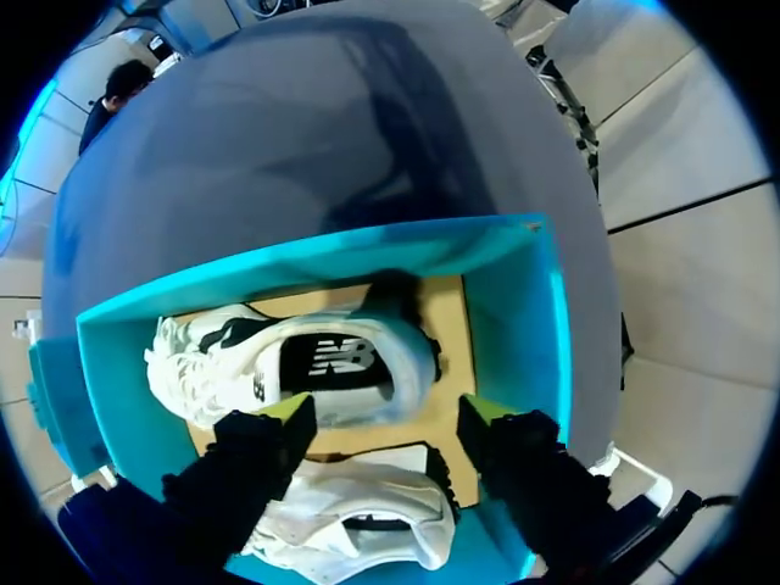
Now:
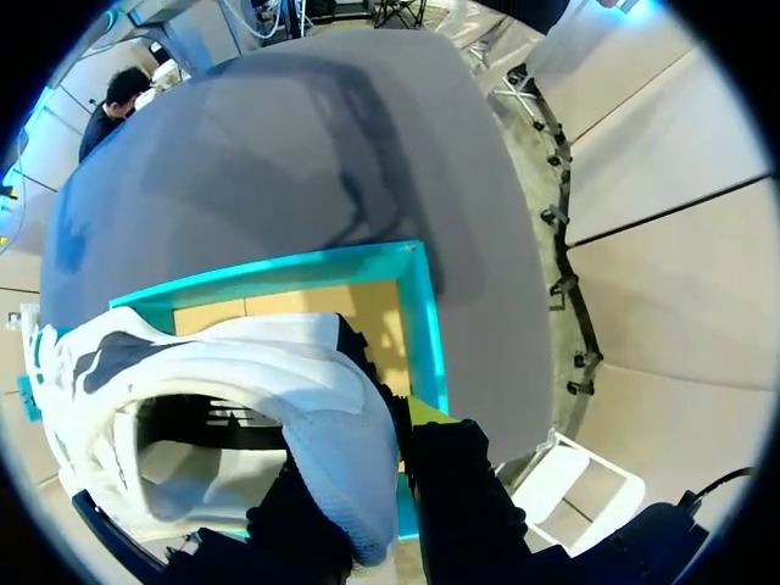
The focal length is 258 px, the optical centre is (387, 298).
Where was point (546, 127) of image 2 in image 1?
[569, 109]
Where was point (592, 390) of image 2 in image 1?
[623, 386]
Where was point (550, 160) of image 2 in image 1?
[577, 143]
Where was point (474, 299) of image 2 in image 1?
hidden
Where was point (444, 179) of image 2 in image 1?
[506, 148]
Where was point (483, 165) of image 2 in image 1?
[544, 135]
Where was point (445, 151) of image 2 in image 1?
[502, 116]
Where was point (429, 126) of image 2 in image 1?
[479, 88]
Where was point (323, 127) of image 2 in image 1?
[352, 85]
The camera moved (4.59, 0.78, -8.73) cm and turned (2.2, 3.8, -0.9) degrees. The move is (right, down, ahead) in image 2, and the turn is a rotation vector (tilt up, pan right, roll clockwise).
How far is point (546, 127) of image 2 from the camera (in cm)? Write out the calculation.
In image 1: (569, 109)
Lens distortion: too large to triangulate
Depth by eye ≈ 126.3 cm
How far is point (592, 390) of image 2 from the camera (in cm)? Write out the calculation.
In image 1: (623, 386)
Lens distortion: too large to triangulate
Depth by eye ≈ 103.5 cm
